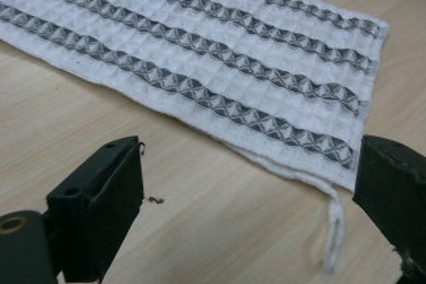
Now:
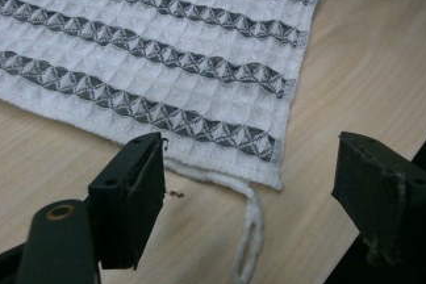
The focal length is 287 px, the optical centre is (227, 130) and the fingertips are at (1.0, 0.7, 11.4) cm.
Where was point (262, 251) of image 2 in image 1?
[344, 245]
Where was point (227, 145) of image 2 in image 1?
[314, 150]
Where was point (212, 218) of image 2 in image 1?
[299, 212]
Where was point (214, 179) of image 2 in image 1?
[303, 178]
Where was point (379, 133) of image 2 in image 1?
out of view
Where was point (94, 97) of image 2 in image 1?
[195, 97]
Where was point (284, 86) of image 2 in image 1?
[359, 106]
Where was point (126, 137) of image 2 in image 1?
[224, 134]
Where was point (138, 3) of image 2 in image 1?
[230, 22]
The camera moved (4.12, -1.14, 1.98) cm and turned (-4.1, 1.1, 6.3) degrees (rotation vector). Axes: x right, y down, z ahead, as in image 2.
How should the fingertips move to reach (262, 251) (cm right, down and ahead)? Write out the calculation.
Match in image 1: (344, 245)
Lens distortion: small
With the camera's turn undone = (344, 245) rotated by (4.1, -1.1, -6.3) degrees = (345, 208)
Disparity in x = 345 - 262 = 83 px
Pixels from centre = 345 - 227 = 118 px
Depth = (focal length * move right - pixels from centre * move ahead) / disparity = (287 * 4.12 - 118 * 1.98) / 83 = (1182.44 - 233.64) / 83 = 948.8 / 83 = 11.4 cm
Right of the camera = (x - centre x) * depth / focal length = (262 - 227) * 11.4 / 287 = 1.4 cm
Down from the camera = (y - centre y) * depth / focal length = (251 - 130) * 11.4 / 287 = 4.8 cm
From the fingertips = (right, down, depth) - fingertips = (1.4, 4.8, 11.4) - (1.0, 0.7, 11.4) = (0.4, 4.1, 0.0) cm
Would closing now pinch that exact spot? no
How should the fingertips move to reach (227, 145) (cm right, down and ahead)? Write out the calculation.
Match in image 1: (314, 150)
Lens distortion: small
With the camera's turn undone = (314, 150) rotated by (4.1, -1.1, -6.3) degrees = (308, 120)
Disparity in x = 308 - 227 = 81 px
Pixels from centre = 308 - 227 = 81 px
Depth = (focal length * move right - pixels from centre * move ahead) / disparity = (287 * 4.12 - 81 * 1.98) / 81 = (1182.44 - 160.38) / 81 = 1022.06 / 81 = 12.6 cm
Right of the camera = (x - centre x) * depth / focal length = (227 - 227) * 12.6 / 287 = 0.0 cm
Down from the camera = (y - centre y) * depth / focal length = (145 - 130) * 12.6 / 287 = 0.7 cm
From the fingertips = (right, down, depth) - fingertips = (0.0, 0.7, 12.6) - (1.0, 0.7, 11.4) = (-1.0, 0.0, 1.2) cm
Would closing now pinch that exact spot? maybe
